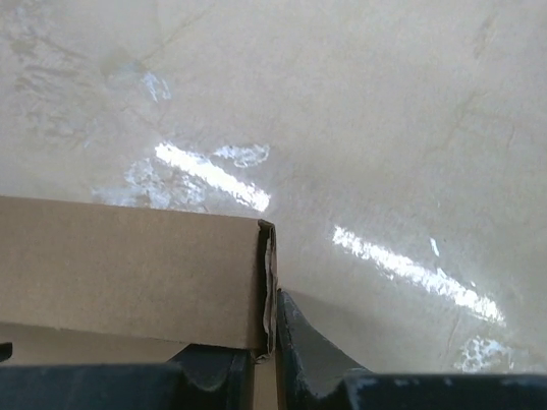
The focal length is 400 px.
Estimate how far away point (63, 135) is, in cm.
25.9
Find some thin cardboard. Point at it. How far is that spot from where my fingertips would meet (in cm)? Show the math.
Where the fingertips would meet: pixel (265, 298), depth ~ 14.9 cm
Thin cardboard: pixel (166, 275), depth ~ 9.0 cm
Ahead = object depth - fingertip depth = 9.0 - 14.9 = -5.9 cm
Right of the fingertips ~ -2.2 cm
Down from the fingertips ~ -1.2 cm
Total distance = sqrt(ahead**2 + right**2 + down**2) = sqrt((-5.9)**2 + (-2.2)**2 + (-1.2)**2) = 6.4 cm
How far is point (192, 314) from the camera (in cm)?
8.8
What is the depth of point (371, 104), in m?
0.221
